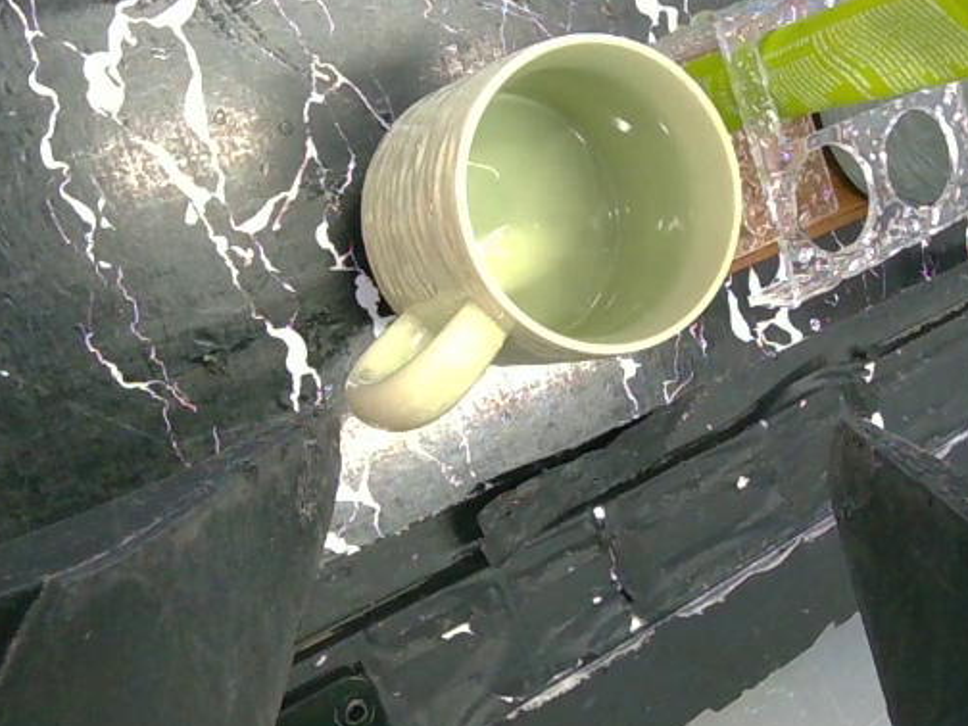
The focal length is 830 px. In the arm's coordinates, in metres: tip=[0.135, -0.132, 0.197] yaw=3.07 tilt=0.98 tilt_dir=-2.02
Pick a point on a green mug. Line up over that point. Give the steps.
Green mug: pixel (550, 196)
Going straight down, the gripper lands at: (437, 398)
Gap right in the image ≈ 0.062 m
Gap up in the image ≈ 0.068 m
Image right, in the arm's axes = (cos(yaw), sin(yaw)) = (cos(3.07), sin(3.07)) = (-0.997, 0.072)
Image up, in the arm's axes = (-sin(yaw), cos(yaw)) = (-0.072, -0.997)
Move = gap right × image right + gap up × image up = 0.062 × (-0.997, 0.072) + 0.068 × (-0.072, -0.997) = (-0.067, -0.063) m
New position = tip + move = (0.135, -0.132) + (-0.067, -0.063) = (0.068, -0.195) m
Length of the move = √((-0.067)² + (-0.063)²) = 0.092 m
Lined up before moving (within 0.02 m)? 0.092 ≥ 0.02, so no
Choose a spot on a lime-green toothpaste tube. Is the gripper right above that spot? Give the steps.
Lime-green toothpaste tube: pixel (917, 35)
Going straight down, the gripper lands at: (437, 398)
Gap right in the image ≈ 0.117 m
Gap up in the image ≈ 0.100 m
Image right, in the arm's axes = (cos(yaw), sin(yaw)) = (cos(3.07), sin(3.07)) = (-0.997, 0.072)
Image up, in the arm's axes = (-sin(yaw), cos(yaw)) = (-0.072, -0.997)
Move = gap right × image right + gap up × image up = 0.117 × (-0.997, 0.072) + 0.100 × (-0.072, -0.997) = (-0.124, -0.091) m
New position = tip + move = (0.135, -0.132) + (-0.124, -0.091) = (0.011, -0.223) m
Length of the move = √((-0.124)² + (-0.091)²) = 0.154 m
Lined up (within 0.02 m)? 0.154 ≥ 0.02, so no
